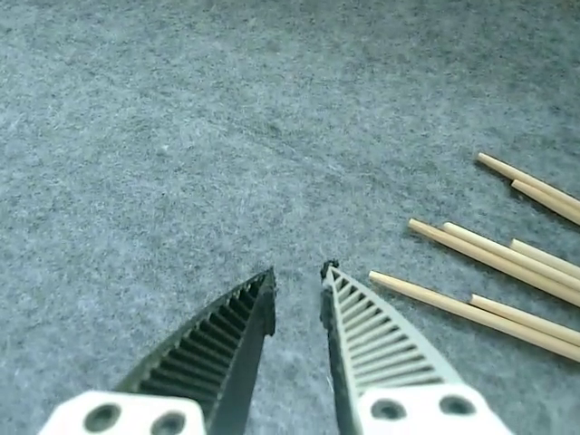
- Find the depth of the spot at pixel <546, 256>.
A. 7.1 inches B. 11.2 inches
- A
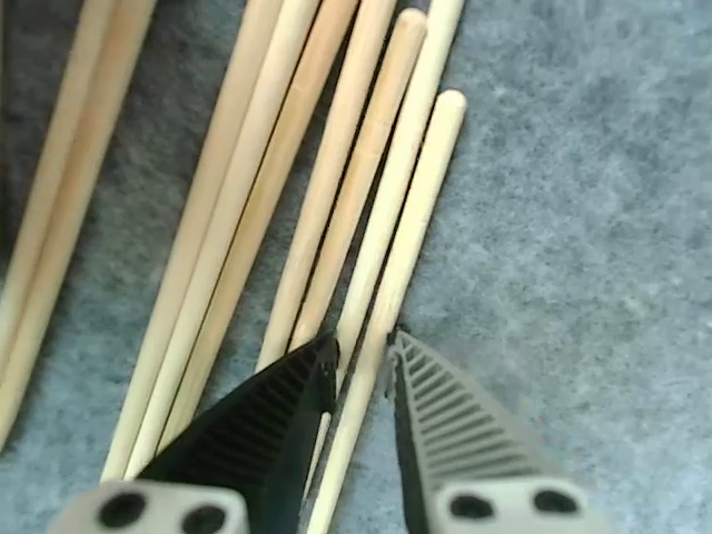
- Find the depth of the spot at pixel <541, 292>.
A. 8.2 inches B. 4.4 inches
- B
